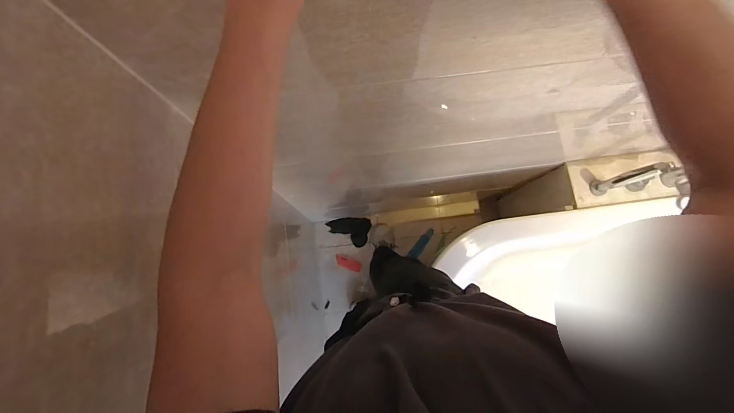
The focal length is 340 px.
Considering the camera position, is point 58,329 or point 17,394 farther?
point 58,329

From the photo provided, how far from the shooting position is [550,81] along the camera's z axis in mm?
529

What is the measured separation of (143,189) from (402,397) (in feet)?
1.079

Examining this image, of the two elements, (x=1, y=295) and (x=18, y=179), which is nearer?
(x=1, y=295)

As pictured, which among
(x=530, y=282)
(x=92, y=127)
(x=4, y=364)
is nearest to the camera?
(x=4, y=364)

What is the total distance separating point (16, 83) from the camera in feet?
0.784

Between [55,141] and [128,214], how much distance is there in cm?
9.2

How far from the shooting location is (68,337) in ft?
0.835

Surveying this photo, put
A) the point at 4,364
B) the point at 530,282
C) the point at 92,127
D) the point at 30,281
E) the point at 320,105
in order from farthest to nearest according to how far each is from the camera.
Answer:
the point at 320,105
the point at 530,282
the point at 92,127
the point at 30,281
the point at 4,364

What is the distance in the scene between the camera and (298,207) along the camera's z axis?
1.472 meters

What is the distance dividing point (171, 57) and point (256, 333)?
0.344 metres

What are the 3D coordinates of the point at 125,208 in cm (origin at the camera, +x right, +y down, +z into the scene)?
(-23.6, 0.2, 33.3)

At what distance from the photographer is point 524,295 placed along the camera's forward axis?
1.110m

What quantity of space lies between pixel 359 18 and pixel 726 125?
32.1 centimetres

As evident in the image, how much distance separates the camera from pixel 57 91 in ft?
0.902

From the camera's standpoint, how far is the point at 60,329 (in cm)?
24.8

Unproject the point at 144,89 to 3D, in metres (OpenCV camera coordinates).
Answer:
(-0.257, -0.135, 0.392)

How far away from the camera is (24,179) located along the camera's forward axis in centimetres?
23.6

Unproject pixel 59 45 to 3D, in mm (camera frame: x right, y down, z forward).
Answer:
(-257, -134, 284)

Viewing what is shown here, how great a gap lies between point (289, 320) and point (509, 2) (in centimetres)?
127.7

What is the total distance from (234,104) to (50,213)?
158mm

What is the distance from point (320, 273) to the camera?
1.438 metres
